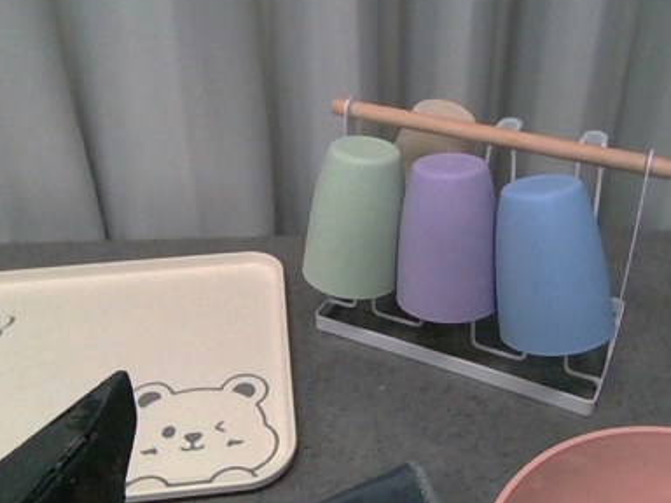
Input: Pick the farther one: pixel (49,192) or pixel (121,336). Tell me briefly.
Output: Pixel (49,192) lies farther out.
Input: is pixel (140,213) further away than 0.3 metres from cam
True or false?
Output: true
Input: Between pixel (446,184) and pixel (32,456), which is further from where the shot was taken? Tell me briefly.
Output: Pixel (446,184) is the farther one.
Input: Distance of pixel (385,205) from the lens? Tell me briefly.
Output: Pixel (385,205) sits about 0.496 metres away.
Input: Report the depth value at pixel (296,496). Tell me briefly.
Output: Depth: 0.447 metres.
